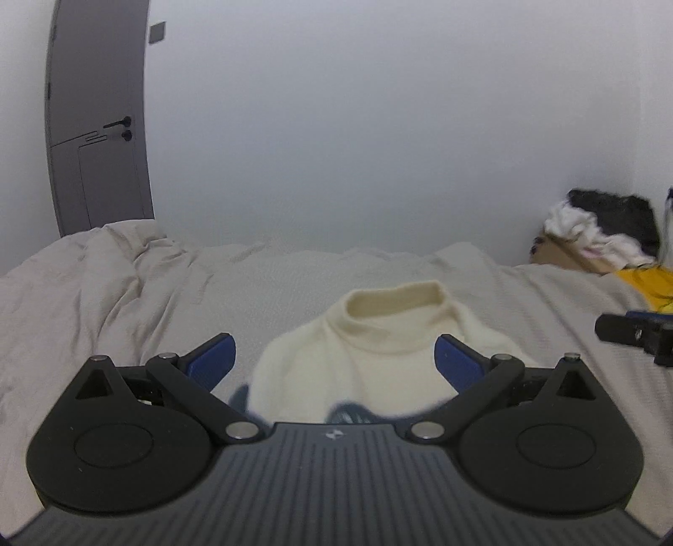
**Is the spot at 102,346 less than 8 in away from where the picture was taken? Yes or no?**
No.

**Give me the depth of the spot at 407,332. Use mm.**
415 mm.

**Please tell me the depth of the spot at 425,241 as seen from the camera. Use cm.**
105 cm.

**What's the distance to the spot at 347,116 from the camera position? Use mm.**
943 mm.

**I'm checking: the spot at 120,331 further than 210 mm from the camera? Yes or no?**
Yes.

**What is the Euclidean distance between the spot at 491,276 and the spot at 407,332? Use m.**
0.24 m.

